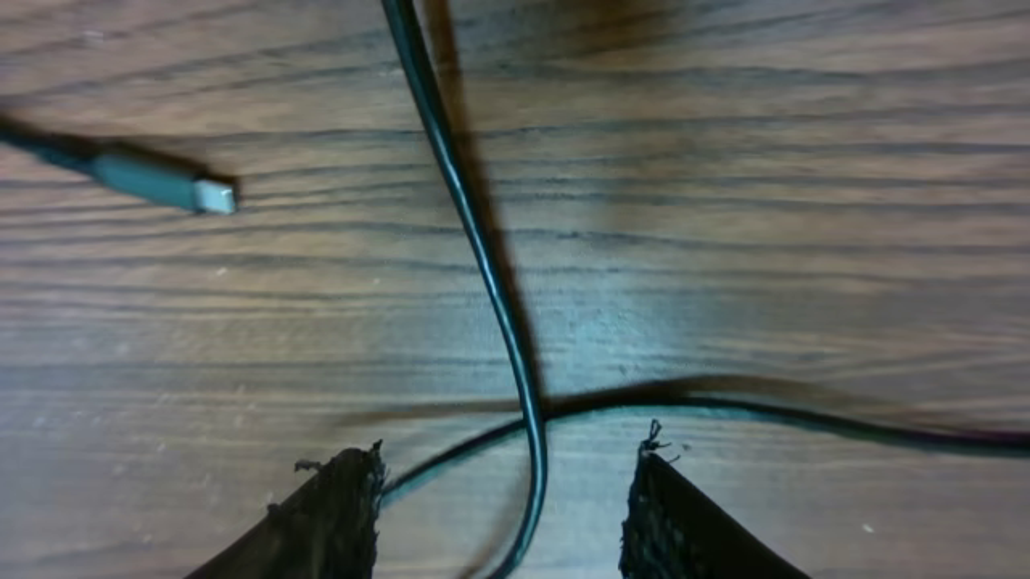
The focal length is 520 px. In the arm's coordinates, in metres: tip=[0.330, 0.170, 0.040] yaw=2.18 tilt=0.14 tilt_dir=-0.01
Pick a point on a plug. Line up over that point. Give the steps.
Plug: pixel (161, 177)
Spot straight below the gripper: (524, 339)
Offset right in the picture ≈ -0.082 m
Offset up in the picture ≈ 0.039 m
Picture right, in the arm's axes = (cos(yaw), sin(yaw)) = (cos(2.18), sin(2.18)) = (-0.572, 0.820)
Picture up, in the arm's axes = (-sin(yaw), cos(yaw)) = (-0.820, -0.572)
Move = offset right * picture right + offset up * picture up = -0.082 * (-0.572, 0.820) + 0.039 * (-0.820, -0.572) = (0.015, -0.090) m
Target = tip + move = (0.330, 0.170) + (0.015, -0.090) = (0.345, 0.080) m
Length of the move = sqrt(0.015^2 + (-0.090)^2) = 0.091 m
Lined up before moving (within 0.02 m)? 0.091 >= 0.02, so no
